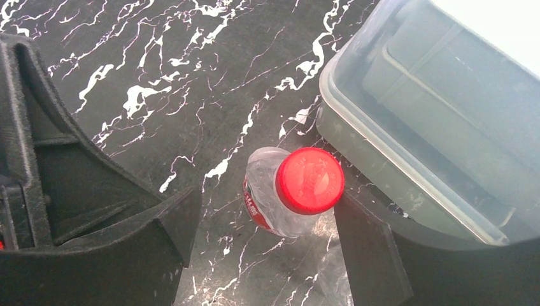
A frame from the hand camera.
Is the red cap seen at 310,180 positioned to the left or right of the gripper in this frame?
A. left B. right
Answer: B
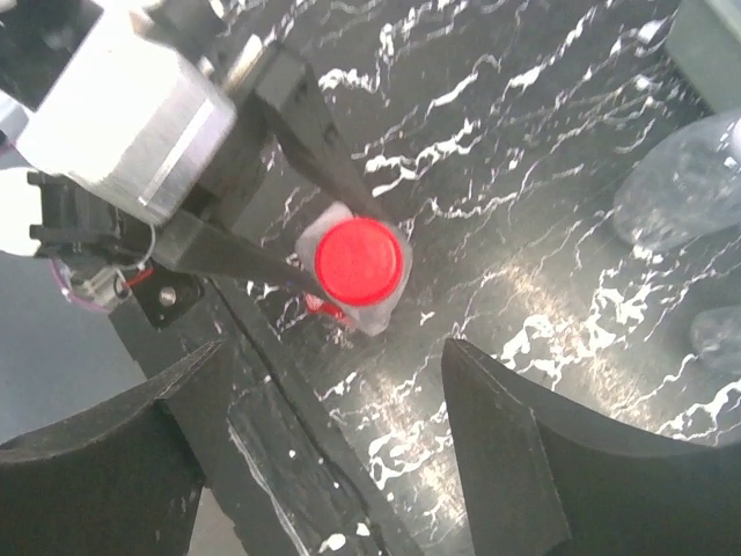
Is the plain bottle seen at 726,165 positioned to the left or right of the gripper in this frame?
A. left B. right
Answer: B
